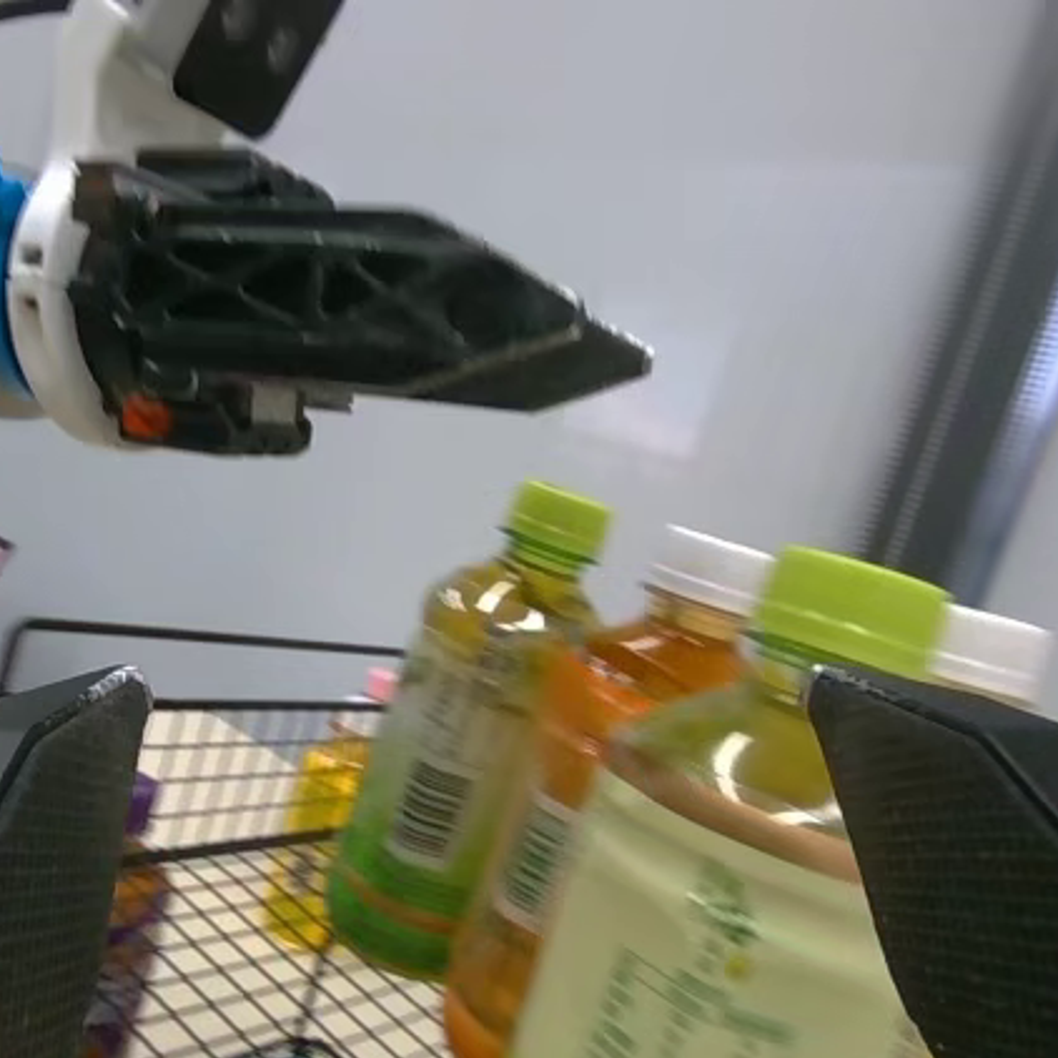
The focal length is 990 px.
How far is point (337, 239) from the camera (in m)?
0.157
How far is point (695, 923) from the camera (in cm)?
14.9
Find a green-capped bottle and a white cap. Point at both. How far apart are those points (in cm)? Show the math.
Green-capped bottle: pixel (450, 758), depth: about 28.0 cm
White cap: pixel (708, 570), depth: about 22.8 cm
Difference across the image: about 7.7 cm
Depth difference = 28.0 - 22.8 = 5.2 cm
Total distance = sqrt(difference across the image^2 + depth difference^2) = sqrt(7.7^2 + 5.2^2) = 9.3 cm
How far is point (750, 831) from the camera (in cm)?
14.8
